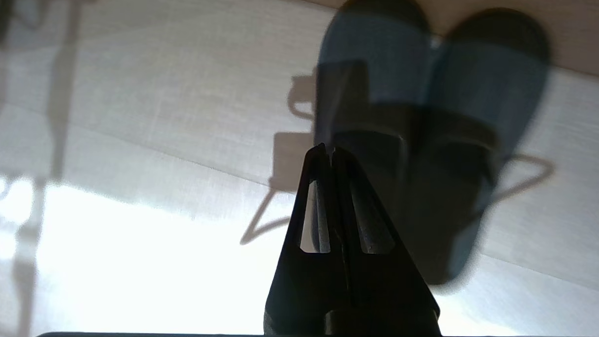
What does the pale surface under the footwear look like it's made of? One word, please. Wood
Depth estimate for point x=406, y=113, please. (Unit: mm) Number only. 283
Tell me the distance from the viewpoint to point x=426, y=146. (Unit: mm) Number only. 282
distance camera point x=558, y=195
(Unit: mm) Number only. 307
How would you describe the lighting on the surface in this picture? A bright glare shines off the surface, with dark shadows falling across it.
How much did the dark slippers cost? The photo can't tell me.
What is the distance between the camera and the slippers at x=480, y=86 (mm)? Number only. 269
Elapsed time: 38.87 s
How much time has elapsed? 38.87 s
